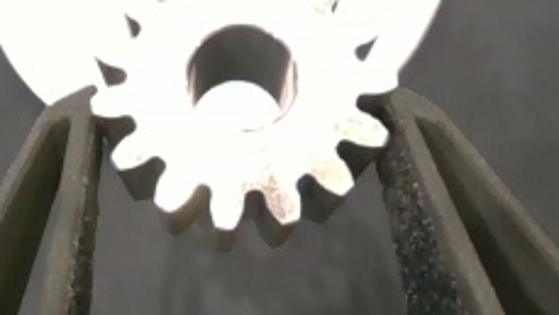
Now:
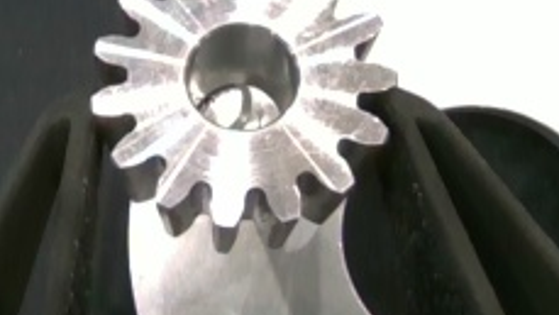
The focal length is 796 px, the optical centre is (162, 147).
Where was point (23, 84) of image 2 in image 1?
out of view
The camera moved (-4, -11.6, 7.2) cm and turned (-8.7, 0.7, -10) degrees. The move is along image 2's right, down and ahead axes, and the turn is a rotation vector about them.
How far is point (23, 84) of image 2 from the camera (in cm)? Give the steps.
In image 1: out of view, so can't triangulate
Estimated depth ≈ 18.4 cm
